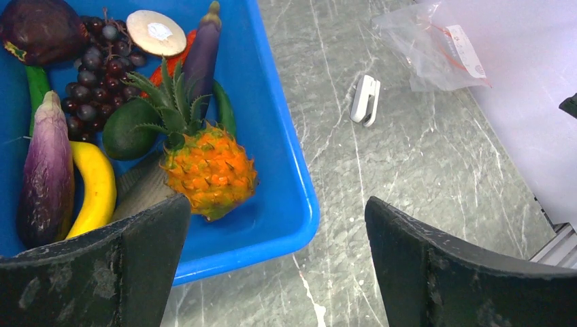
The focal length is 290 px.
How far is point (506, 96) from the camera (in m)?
0.702
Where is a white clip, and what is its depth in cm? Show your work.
Location: (369, 85)
Edge pixels: (353, 98), (377, 103)
Apparent span = sqrt((377 - 353)^2 + (103 - 98)^2) = 25 px
True span ≈ 4.5 cm
Depth = focal length * true span / apparent span = 290 * 4.5 / 25 = 52.2 cm
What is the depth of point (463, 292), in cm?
6.5
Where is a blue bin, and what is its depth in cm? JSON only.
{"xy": [229, 238], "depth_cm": 39.1}
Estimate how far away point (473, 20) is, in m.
0.715
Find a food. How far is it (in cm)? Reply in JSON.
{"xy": [47, 194], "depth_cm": 28.7}
